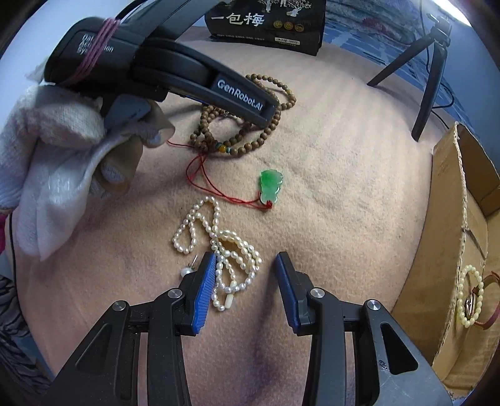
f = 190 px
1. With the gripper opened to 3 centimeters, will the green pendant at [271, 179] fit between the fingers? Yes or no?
yes
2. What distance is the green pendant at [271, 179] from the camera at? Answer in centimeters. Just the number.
14.3
